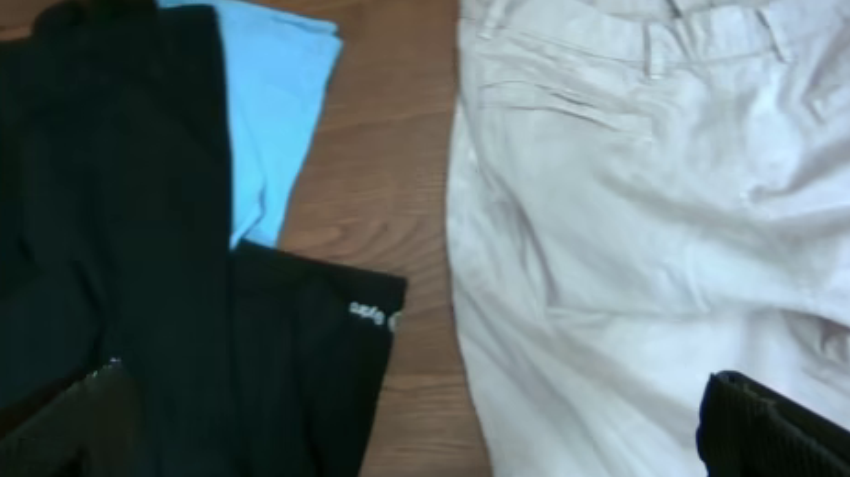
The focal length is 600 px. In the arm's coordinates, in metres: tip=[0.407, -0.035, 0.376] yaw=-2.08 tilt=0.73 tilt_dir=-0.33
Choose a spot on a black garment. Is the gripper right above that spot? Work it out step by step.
Black garment: at (252, 353)
Going straight down, the gripper lands at: (493, 353)
Offset right in the image: about -0.187 m
Offset up in the image: about -0.003 m
Image right, in the arm's axes = (cos(yaw), sin(yaw)) = (cos(-2.08), sin(-2.08)) = (-0.487, -0.873)
Image up, in the arm's axes = (-sin(yaw), cos(yaw)) = (0.873, -0.487)
Move = offset right * image right + offset up * image up = -0.187 * (-0.487, -0.873) + (-0.003) * (0.873, -0.487) = (0.088, 0.165) m
New position = tip + move = (0.407, -0.035) + (0.088, 0.165) = (0.495, 0.130) m
Distance to move = sqrt(0.088^2 + 0.165^2) = 0.187 m
Lined up (within 0.02 m)? 0.187 >= 0.02, so no
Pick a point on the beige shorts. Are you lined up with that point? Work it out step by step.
Beige shorts: at (729, 151)
Going straight down, the gripper lands at: (493, 353)
Offset right in the image: about 0.187 m
Offset up in the image: about 0.155 m
Image right, in the arm's axes = (cos(yaw), sin(yaw)) = (cos(-2.08), sin(-2.08)) = (-0.487, -0.873)
Image up, in the arm's axes = (-sin(yaw), cos(yaw)) = (0.873, -0.487)
Move = offset right * image right + offset up * image up = 0.187 * (-0.487, -0.873) + 0.155 * (0.873, -0.487) = (0.044, -0.239) m
New position = tip + move = (0.407, -0.035) + (0.044, -0.239) = (0.451, -0.274) m
Distance to move = sqrt(0.044^2 + (-0.239)^2) = 0.243 m
Lined up (within 0.02 m)? 0.243 >= 0.02, so no
